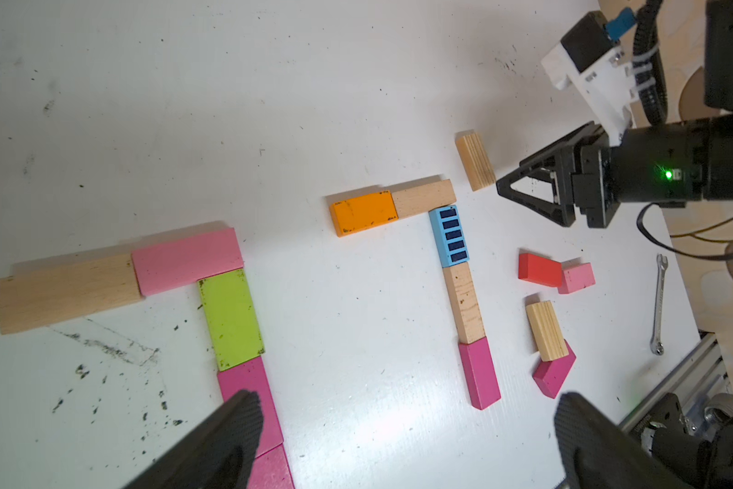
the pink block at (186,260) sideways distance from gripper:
Left 6 inches.
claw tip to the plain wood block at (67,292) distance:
9 inches.
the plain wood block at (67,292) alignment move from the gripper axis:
Left 8 inches and down 1 inch.
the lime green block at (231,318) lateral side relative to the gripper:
Left.
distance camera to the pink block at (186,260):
8 inches.
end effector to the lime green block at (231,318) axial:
4 inches.
